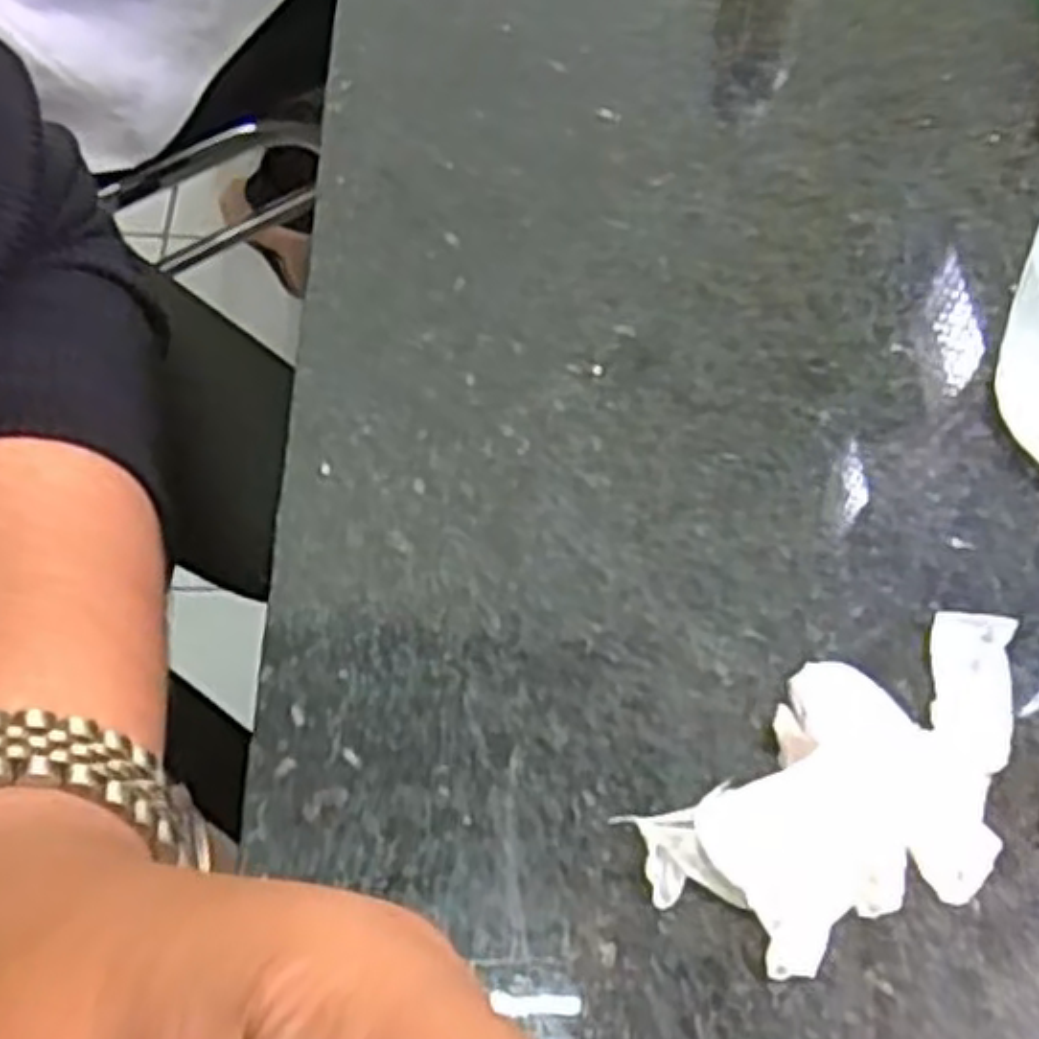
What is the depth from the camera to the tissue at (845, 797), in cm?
19.9
